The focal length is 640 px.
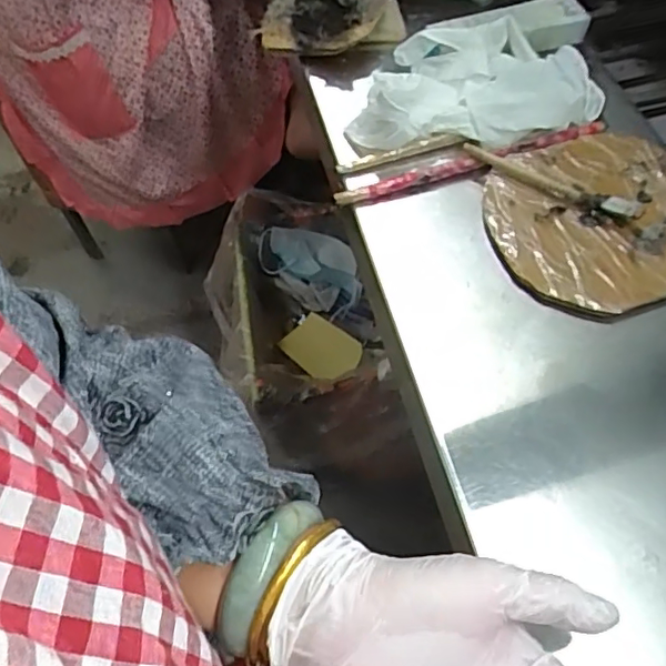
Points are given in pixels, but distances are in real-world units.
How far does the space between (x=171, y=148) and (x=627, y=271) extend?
832 millimetres

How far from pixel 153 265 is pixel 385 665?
4.131 ft

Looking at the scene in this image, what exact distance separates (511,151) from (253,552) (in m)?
0.352

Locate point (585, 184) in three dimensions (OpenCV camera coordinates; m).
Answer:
(0.181, -0.106, 0.461)

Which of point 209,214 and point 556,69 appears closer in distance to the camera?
point 556,69

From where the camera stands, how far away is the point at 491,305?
1.356 ft

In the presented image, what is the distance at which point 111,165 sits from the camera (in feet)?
3.517

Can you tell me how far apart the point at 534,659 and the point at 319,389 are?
20.77 inches

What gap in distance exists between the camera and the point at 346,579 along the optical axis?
0.862 feet

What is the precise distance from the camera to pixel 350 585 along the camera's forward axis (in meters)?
0.261

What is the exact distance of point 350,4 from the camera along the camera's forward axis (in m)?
0.552

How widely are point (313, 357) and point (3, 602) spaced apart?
2.414 feet

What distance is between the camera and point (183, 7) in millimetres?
920

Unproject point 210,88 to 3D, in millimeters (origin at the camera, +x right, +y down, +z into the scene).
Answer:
(-185, -370, 971)

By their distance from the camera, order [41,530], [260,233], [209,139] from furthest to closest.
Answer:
[209,139] > [260,233] > [41,530]

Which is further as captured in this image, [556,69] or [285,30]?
[285,30]

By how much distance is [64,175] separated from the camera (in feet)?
3.738

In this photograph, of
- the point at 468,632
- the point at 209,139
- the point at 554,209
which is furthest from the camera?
the point at 209,139

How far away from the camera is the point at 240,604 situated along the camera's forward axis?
0.261 metres

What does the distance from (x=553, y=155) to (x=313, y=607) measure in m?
0.370

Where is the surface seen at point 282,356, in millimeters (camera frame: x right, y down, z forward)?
(-68, 32, 868)

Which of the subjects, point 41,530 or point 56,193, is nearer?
point 41,530

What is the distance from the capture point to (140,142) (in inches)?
40.94
